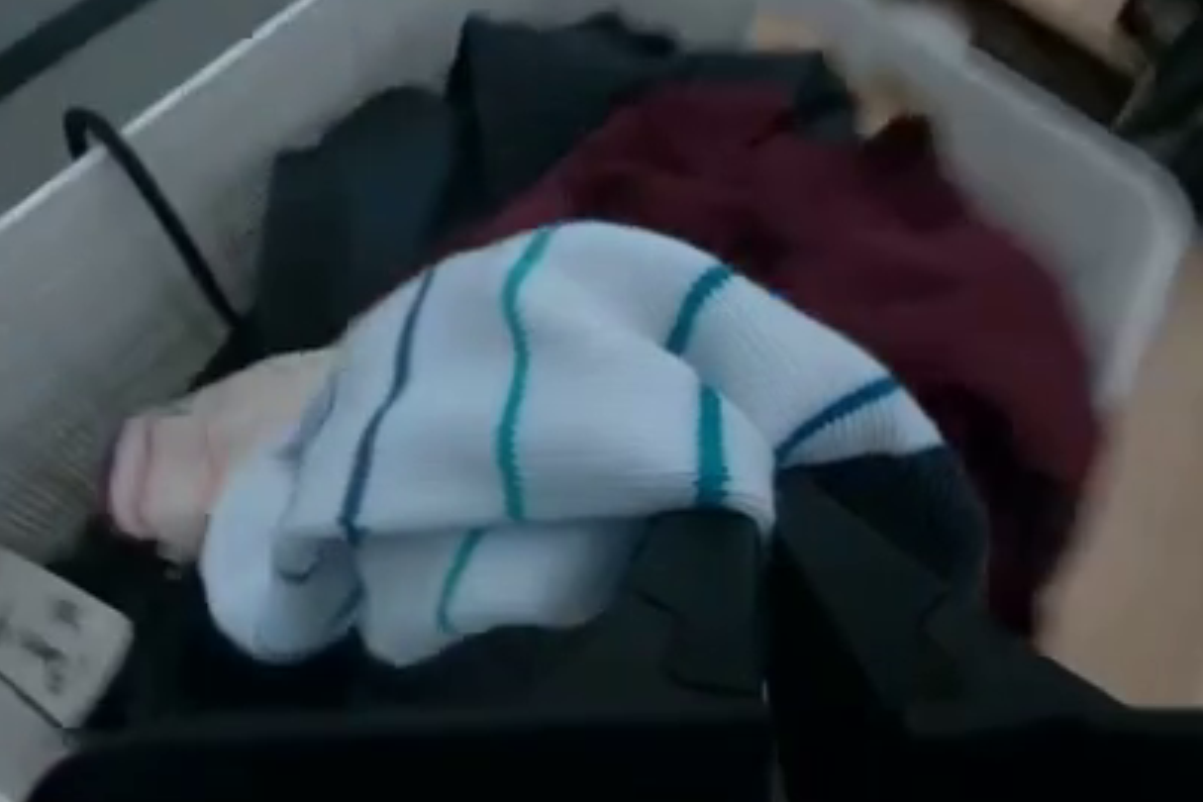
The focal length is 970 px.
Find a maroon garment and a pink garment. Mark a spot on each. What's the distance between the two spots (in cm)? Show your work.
Maroon garment: at (836, 221), depth ≈ 31.3 cm
Pink garment: at (182, 444), depth ≈ 27.4 cm
Gap in the image plane ≈ 20.5 cm
Depth gap = 31.3 - 27.4 = 3.9 cm
Total distance = √(gap in the image plane² + depth gap²) = √(20.5² + 3.9²) = 20.9 cm
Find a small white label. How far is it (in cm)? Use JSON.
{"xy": [49, 637], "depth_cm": 27.7}
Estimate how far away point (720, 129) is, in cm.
33.4
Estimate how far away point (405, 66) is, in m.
0.376
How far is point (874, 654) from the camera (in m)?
0.066
